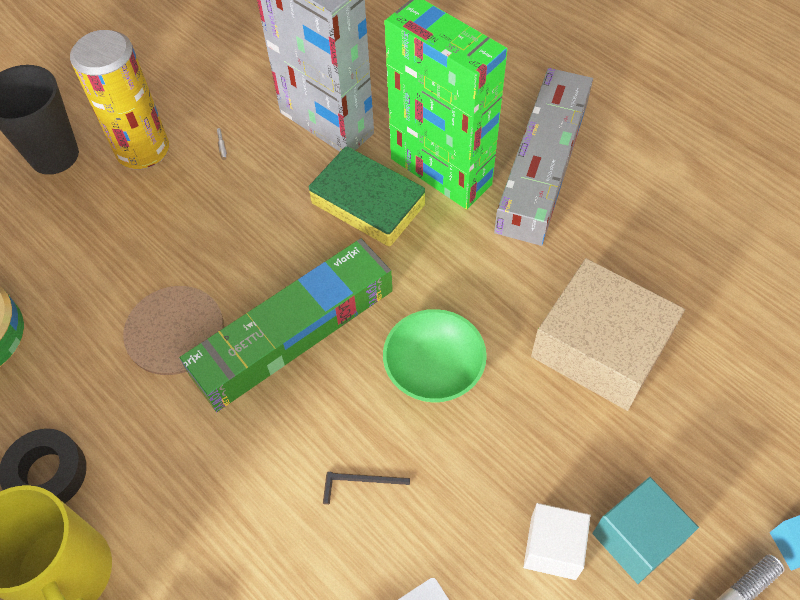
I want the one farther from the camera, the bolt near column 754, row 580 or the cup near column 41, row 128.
the cup
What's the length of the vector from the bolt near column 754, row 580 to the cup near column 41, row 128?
27.4 inches
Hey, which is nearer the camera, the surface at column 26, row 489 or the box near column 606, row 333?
the surface at column 26, row 489
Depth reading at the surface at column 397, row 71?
28.7 inches
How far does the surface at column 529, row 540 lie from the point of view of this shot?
24.8 inches
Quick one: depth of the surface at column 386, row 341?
28.1 inches
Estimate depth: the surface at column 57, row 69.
35.9 inches
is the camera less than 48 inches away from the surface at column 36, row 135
yes
